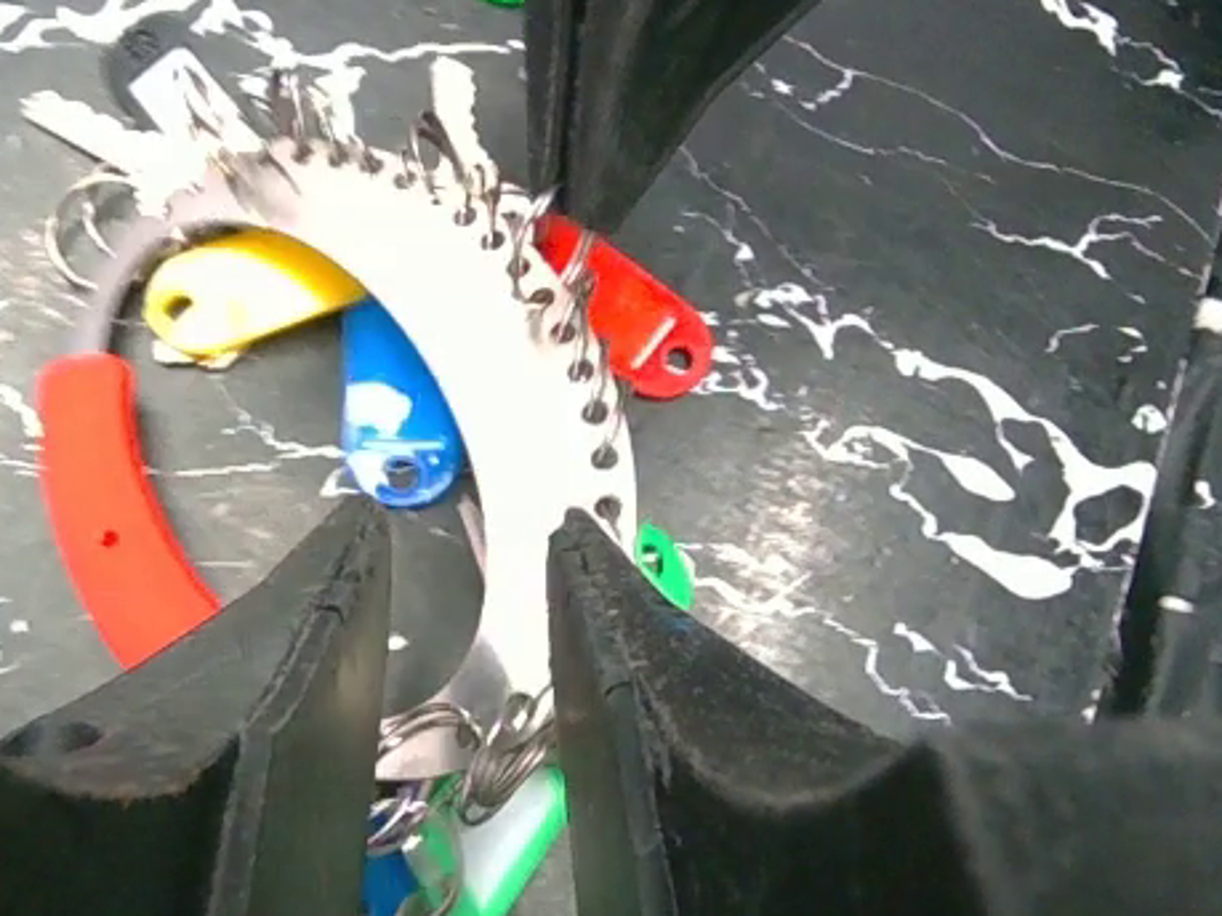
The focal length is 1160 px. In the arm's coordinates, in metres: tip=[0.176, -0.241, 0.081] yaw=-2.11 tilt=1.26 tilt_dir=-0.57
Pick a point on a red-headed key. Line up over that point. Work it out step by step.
Red-headed key: at (648, 323)
Going straight down, the gripper lands at: (429, 619)
Gap right in the image ≈ 0.041 m
Gap up in the image ≈ 0.056 m
Image right, in the arm's axes = (cos(yaw), sin(yaw)) = (cos(-2.11), sin(-2.11)) = (-0.513, -0.858)
Image up, in the arm's axes = (-sin(yaw), cos(yaw)) = (0.858, -0.513)
Move = gap right · image right + gap up · image up = 0.041 · (-0.513, -0.858) + 0.056 · (0.858, -0.513) = (0.027, -0.064) m
Target = tip + move = (0.176, -0.241) + (0.027, -0.064) = (0.203, -0.305) m
Length of the move = √(0.027² + (-0.064)²) = 0.069 m
Lined up before the move (within 0.02 m)? 0.069 ≥ 0.02, so no
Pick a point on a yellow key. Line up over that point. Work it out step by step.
Yellow key: at (248, 283)
Going straight down, the gripper lands at: (429, 619)
Gap right in the image ≈ -0.037 m
Gap up in the image ≈ 0.062 m
Image right, in the arm's axes = (cos(yaw), sin(yaw)) = (cos(-2.11), sin(-2.11)) = (-0.513, -0.858)
Image up, in the arm's axes = (-sin(yaw), cos(yaw)) = (0.858, -0.513)
Move = gap right · image right + gap up · image up = -0.037 · (-0.513, -0.858) + 0.062 · (0.858, -0.513) = (0.072, 0.000) m
Target = tip + move = (0.176, -0.241) + (0.072, 0.000) = (0.248, -0.241) m
Length of the move = √(0.072² + 0.000²) = 0.072 m
Lined up before the move (within 0.02 m)? 0.072 ≥ 0.02, so no
